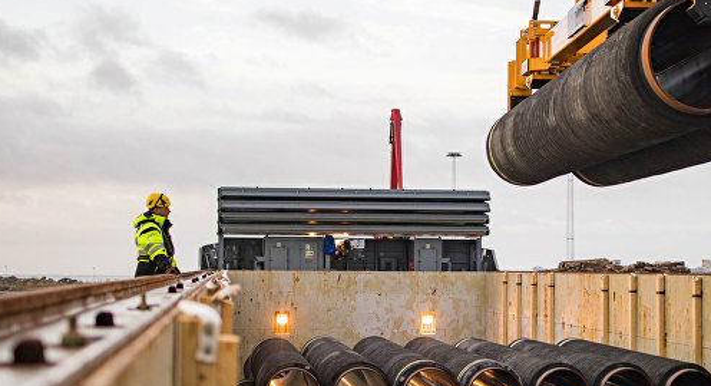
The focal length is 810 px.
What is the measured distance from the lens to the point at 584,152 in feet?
31.1

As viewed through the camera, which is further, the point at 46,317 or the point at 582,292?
the point at 582,292

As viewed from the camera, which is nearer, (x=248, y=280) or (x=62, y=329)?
(x=62, y=329)

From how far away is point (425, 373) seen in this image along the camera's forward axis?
1047 cm

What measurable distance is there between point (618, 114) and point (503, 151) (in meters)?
4.08

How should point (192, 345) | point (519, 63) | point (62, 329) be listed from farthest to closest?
point (519, 63) > point (192, 345) > point (62, 329)

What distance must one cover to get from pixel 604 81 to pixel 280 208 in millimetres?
11877

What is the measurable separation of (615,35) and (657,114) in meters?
1.21

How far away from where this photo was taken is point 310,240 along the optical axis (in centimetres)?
1929

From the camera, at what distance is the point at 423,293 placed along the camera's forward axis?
17.7 metres

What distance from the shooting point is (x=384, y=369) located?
37.2 feet

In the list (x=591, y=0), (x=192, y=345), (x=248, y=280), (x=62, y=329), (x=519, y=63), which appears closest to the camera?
(x=62, y=329)

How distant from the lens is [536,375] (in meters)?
10.1

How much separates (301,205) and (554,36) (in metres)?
9.04

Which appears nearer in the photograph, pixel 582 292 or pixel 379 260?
pixel 582 292

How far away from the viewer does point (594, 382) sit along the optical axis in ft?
32.5

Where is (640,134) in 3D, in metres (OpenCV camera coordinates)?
(2.84, -0.58, 8.08)

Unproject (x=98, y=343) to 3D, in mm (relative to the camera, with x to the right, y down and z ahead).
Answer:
(-609, 358, 1898)

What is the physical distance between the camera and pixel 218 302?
457cm

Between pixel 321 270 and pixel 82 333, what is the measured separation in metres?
16.6

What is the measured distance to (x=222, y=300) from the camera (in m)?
4.73

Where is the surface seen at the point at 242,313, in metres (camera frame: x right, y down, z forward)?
(-2.38, 2.56, 16.98)

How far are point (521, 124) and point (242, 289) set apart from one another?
7.98 meters
